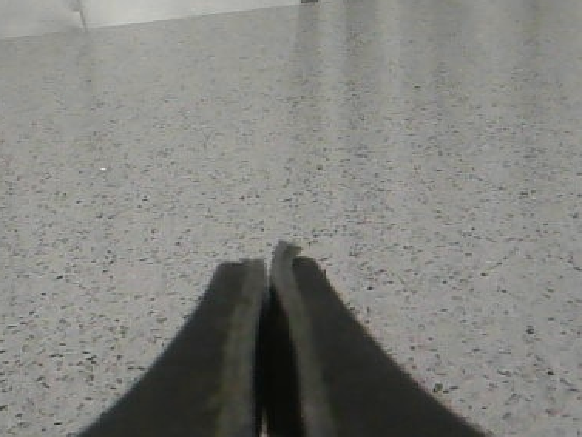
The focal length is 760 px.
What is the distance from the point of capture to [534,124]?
394mm

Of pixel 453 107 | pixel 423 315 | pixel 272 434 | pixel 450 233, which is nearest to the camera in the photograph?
pixel 272 434

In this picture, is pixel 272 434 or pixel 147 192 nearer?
pixel 272 434

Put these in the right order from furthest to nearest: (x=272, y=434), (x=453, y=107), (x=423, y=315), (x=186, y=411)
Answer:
(x=453, y=107), (x=423, y=315), (x=272, y=434), (x=186, y=411)

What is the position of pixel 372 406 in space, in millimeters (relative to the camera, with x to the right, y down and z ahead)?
(8, 19, 79)

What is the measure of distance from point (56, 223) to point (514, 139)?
0.734ft

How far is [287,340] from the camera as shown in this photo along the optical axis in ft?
0.325

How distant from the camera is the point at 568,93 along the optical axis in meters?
0.429

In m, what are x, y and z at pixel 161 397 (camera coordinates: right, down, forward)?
(-0.013, 0.018, 0.080)

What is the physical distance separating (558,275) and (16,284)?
20.3cm

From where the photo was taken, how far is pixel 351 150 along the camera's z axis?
0.383 metres

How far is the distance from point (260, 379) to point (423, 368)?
14.6 centimetres

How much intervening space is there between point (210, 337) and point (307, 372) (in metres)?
0.014

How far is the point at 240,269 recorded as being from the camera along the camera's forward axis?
4.58 inches

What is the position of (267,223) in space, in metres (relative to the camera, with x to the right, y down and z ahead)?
(-0.010, 0.002, 0.325)

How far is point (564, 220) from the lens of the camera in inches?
12.17

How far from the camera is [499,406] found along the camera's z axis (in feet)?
0.733

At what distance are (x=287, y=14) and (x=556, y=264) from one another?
0.421 meters

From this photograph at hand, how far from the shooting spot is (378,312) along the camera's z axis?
0.265m

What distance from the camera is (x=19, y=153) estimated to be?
0.414m

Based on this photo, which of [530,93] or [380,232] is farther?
[530,93]

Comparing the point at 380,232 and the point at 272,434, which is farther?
the point at 380,232
